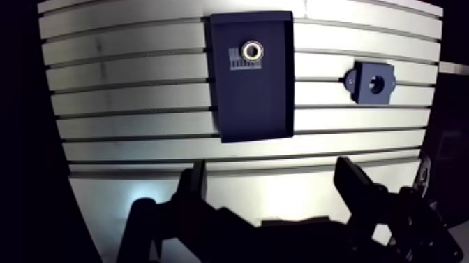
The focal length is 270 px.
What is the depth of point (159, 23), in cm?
39.7
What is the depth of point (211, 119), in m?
0.464
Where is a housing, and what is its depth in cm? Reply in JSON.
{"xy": [370, 82], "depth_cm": 44.5}
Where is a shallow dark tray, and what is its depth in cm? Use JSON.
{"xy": [255, 112], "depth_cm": 45.3}
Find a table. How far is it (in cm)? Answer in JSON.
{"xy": [125, 91], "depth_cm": 43.5}
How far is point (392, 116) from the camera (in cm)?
47.5
